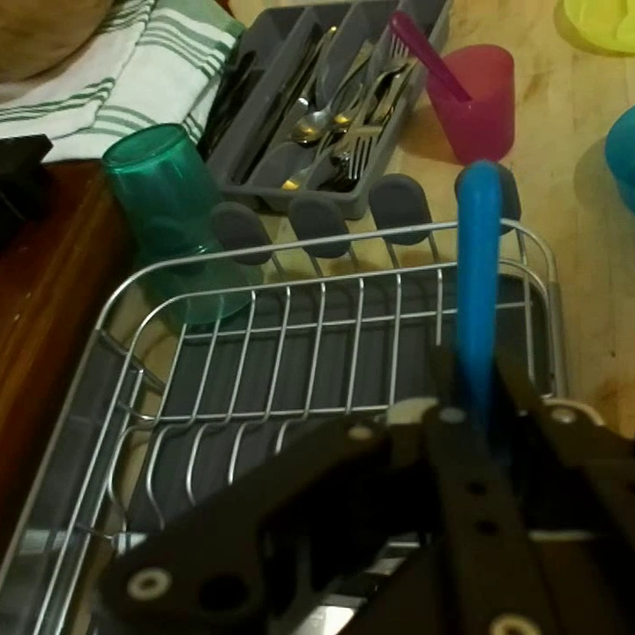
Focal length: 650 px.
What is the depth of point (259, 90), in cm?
71.8
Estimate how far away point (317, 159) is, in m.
0.620
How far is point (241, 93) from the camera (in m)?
0.733
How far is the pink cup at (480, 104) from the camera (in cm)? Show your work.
Actual span: about 7.1 cm
Edges: (432, 104), (513, 104)
Apparent span = 513 - 432 = 81 px
Distance = focal length * actual span / apparent span = 650 * 7.1 / 81 = 57.0 cm
